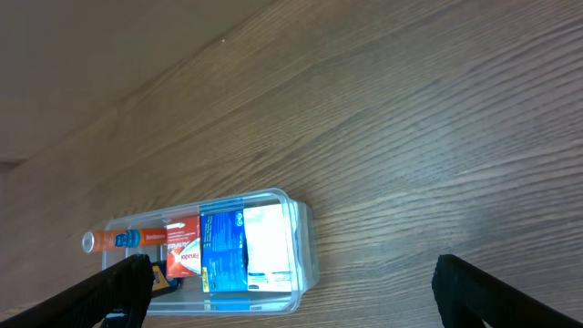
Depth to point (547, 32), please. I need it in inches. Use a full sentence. Point (547, 32) has a depth from the camera of 12.6 in.
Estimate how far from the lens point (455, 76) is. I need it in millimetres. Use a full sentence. The camera sees point (455, 76) at a depth of 355 mm.
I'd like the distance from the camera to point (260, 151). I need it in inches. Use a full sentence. From where the picture was taken, point (260, 151) is about 18.3 in away.
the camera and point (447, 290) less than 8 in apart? yes
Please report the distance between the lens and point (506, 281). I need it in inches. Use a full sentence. From the viewpoint of this photo, point (506, 281) is 11.8 in away.
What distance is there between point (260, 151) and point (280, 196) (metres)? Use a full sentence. The actual distance between point (260, 151) and point (280, 196) is close to 0.112 m.
